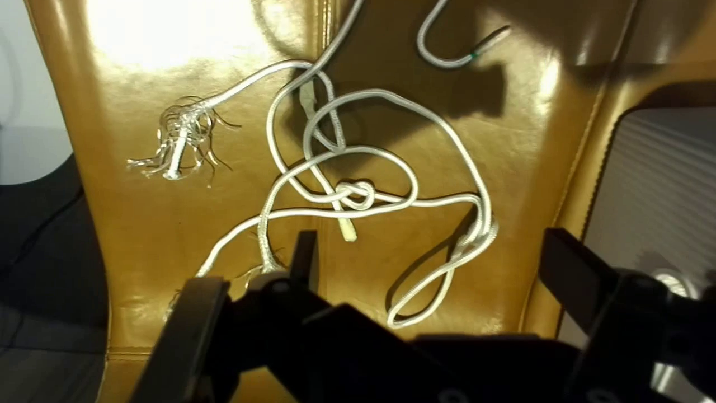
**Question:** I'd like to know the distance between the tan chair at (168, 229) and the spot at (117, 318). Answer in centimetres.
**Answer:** approximately 11.3 cm

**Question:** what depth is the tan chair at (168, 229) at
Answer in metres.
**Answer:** approximately 0.384 m

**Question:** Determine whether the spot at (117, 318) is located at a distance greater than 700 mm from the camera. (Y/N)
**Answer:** N

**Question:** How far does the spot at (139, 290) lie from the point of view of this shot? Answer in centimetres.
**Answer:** approximately 40.6 cm

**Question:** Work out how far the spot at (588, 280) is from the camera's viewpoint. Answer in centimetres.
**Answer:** approximately 12.9 cm

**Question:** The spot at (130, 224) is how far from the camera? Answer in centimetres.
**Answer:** approximately 38.0 cm

